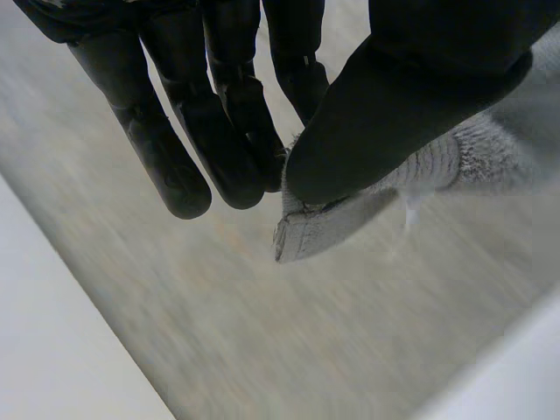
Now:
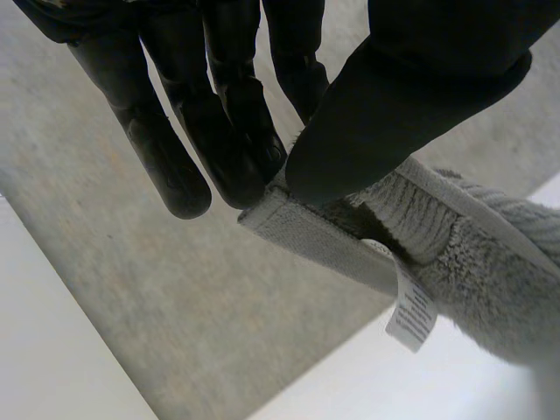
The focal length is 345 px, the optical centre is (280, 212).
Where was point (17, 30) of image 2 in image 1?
[50, 63]
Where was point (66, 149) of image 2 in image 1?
[105, 179]
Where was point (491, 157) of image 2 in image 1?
out of view
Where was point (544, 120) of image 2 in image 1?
out of view
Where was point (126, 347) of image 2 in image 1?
[185, 403]
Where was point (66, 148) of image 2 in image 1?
[105, 178]
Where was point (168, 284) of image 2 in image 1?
[227, 324]
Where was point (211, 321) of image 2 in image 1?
[282, 366]
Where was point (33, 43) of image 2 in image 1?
[66, 73]
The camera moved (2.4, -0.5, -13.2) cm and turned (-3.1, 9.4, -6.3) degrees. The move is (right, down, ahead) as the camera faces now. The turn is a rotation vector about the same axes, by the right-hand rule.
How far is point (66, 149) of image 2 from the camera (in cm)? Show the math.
Same point in image 1: (105, 179)
Lens distortion: small
With the camera's turn undone = (105, 179) rotated by (3.1, -9.4, 6.3) degrees = (31, 131)
Shift in x = 31 - 66 = -35 px
Pixels from centre = 31 - 280 = -249 px
Depth = (focal length · move right - pixels from centre · move ahead) / shift = (345 · 2.4 - (-249) · (-13.2)) / (-35) = (828 - 3286.8) / (-35) = -2458.8 / (-35) = 70.3 cm
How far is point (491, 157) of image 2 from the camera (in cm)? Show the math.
Same point in image 1: out of view, so can't triangulate
Estimated depth ≈ 79.5 cm
